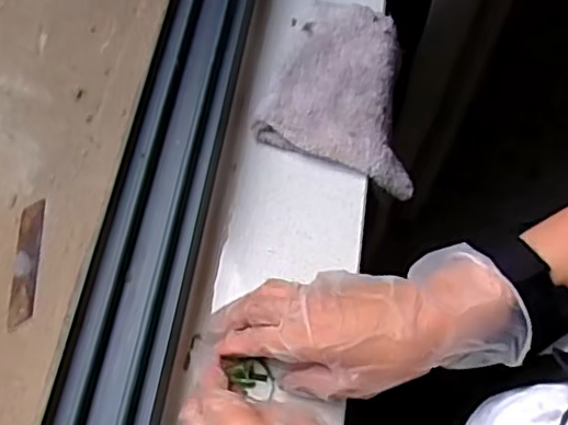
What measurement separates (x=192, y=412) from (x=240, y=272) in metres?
0.12

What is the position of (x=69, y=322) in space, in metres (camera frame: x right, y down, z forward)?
(-0.156, 0.080, 0.466)

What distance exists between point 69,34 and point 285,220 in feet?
0.94

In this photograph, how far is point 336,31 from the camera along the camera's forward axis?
0.56 m

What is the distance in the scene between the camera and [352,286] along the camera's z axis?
0.41 metres

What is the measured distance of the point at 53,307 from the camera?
0.47 metres

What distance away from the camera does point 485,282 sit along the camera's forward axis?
0.38 metres

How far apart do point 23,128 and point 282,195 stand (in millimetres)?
235

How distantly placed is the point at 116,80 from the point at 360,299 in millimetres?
319

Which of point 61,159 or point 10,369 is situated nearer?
point 10,369

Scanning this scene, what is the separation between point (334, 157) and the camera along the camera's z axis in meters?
0.51

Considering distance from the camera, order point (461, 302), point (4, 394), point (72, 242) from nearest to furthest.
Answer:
point (461, 302) < point (4, 394) < point (72, 242)

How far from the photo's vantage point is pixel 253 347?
0.41 m

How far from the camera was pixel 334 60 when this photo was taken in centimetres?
54.6

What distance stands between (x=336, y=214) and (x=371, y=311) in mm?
120

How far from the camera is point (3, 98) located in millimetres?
560

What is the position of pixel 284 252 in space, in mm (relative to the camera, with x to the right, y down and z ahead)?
(0, 30, 482)

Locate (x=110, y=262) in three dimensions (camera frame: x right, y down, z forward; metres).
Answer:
(-0.129, 0.037, 0.477)

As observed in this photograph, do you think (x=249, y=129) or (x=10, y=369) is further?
(x=249, y=129)

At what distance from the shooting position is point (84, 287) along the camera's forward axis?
477 millimetres

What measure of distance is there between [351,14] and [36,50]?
286 mm

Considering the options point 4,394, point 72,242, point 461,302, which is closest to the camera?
point 461,302

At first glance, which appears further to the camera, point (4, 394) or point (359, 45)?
point (359, 45)
